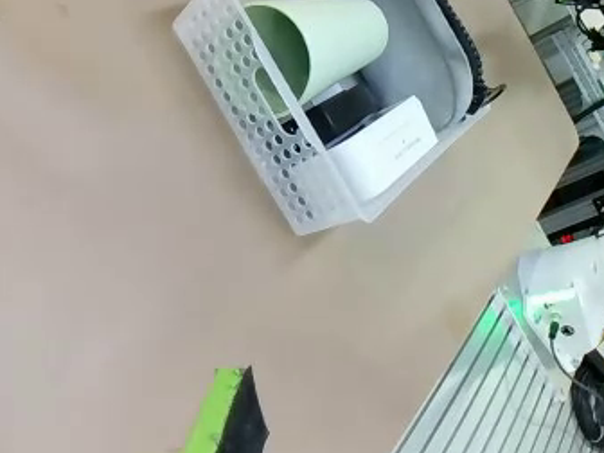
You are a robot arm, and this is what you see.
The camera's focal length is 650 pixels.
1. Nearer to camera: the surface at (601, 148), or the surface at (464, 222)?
the surface at (464, 222)
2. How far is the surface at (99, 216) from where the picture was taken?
roughly 393 mm
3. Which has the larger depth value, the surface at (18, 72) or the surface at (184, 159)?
the surface at (184, 159)
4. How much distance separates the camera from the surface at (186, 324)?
roughly 413 mm
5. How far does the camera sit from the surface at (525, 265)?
roughly 1006 mm
